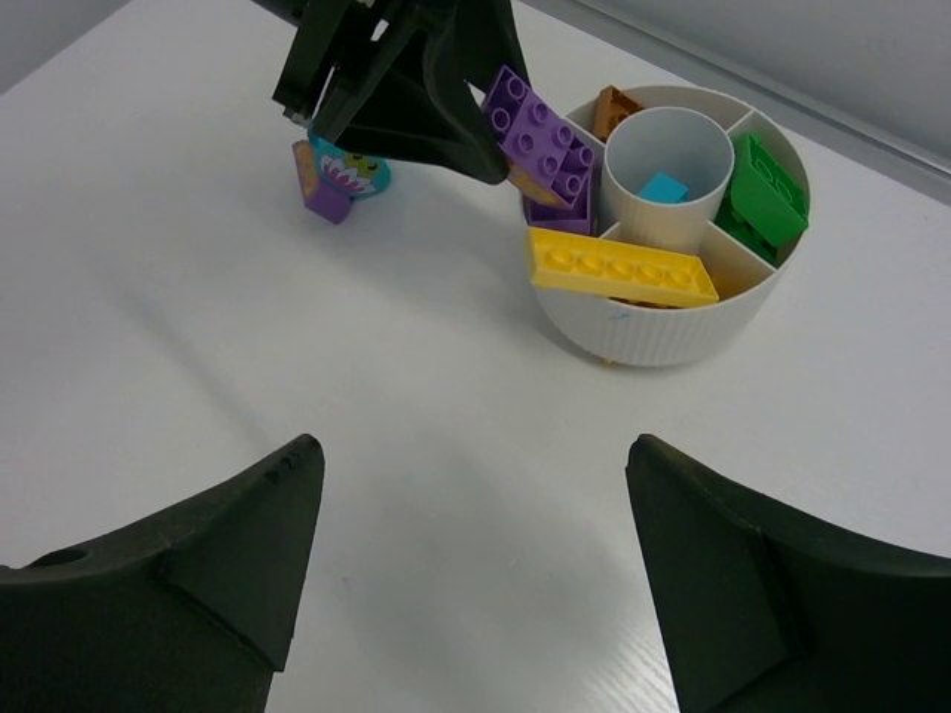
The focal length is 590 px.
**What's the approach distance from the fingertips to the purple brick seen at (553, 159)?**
approx. 6.3 in

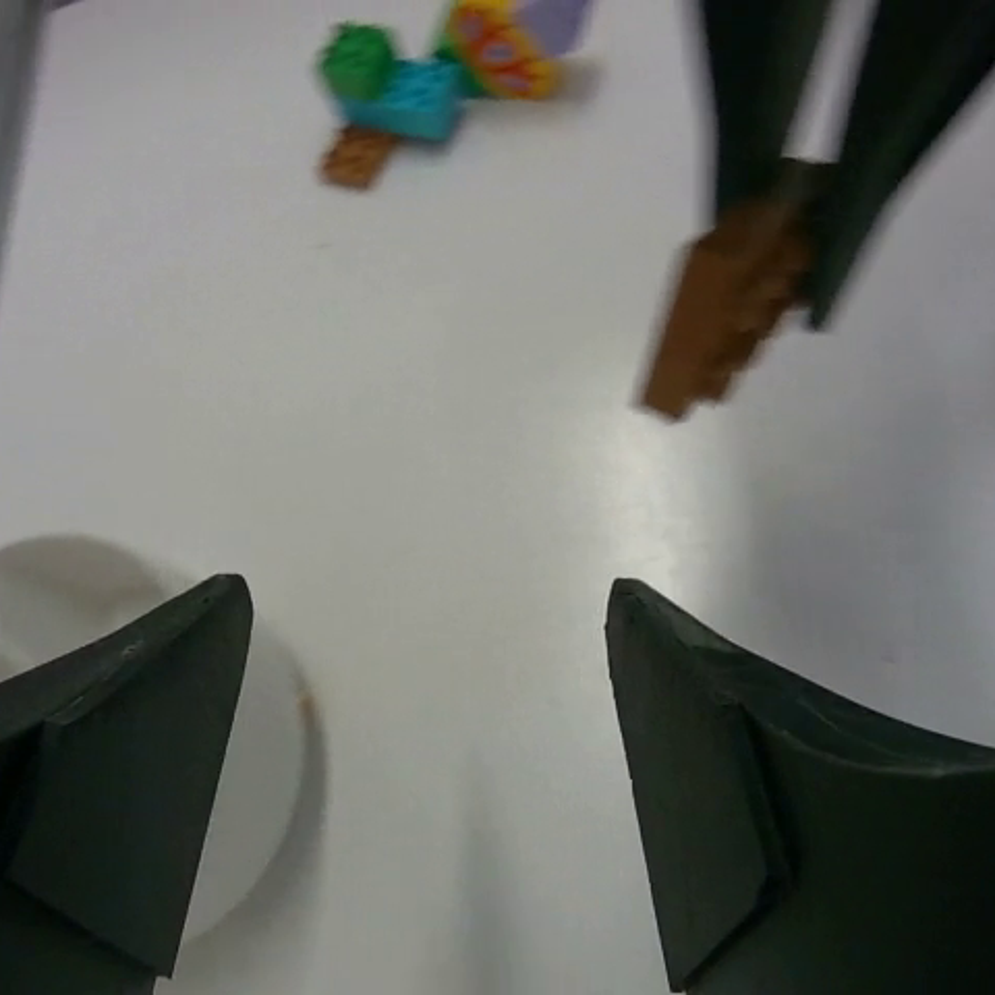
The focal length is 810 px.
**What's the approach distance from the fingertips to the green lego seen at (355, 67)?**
approx. 13.6 in

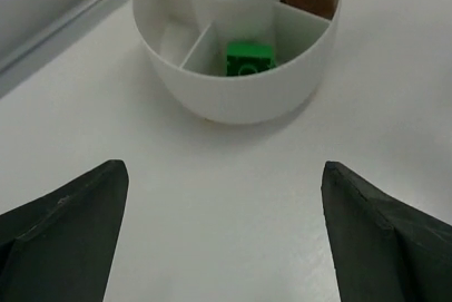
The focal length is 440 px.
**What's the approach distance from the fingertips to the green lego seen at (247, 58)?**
approx. 5.3 in

